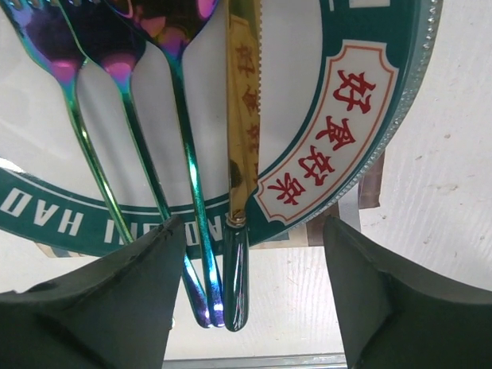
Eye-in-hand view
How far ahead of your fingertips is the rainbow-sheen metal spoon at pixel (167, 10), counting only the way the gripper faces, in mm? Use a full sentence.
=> The rainbow-sheen metal spoon at pixel (167, 10) lies ahead of the gripper tips, along the gripper axis, by 29 millimetres.
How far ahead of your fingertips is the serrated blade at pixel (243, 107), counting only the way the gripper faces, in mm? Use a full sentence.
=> The serrated blade at pixel (243, 107) lies ahead of the gripper tips, along the gripper axis, by 18 millimetres.
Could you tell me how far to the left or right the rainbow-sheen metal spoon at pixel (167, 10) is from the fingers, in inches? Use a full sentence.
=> The arm's lateral step to align the jaws with the rainbow-sheen metal spoon at pixel (167, 10) is 1.1 inches to the left.
